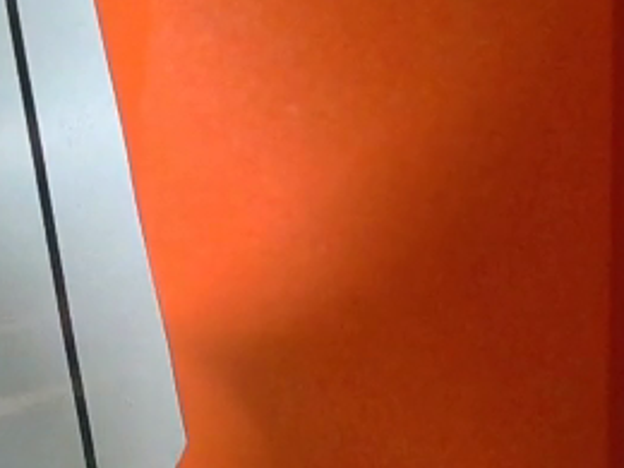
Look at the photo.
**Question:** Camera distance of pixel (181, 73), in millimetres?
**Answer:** 92mm

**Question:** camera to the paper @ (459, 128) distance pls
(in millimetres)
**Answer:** 71mm

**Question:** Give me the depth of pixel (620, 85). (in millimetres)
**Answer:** 64mm

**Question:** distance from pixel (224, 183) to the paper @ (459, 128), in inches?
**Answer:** 1.1in

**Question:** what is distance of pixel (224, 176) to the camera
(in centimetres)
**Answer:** 9.1cm

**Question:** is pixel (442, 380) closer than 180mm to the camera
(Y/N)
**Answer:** Y

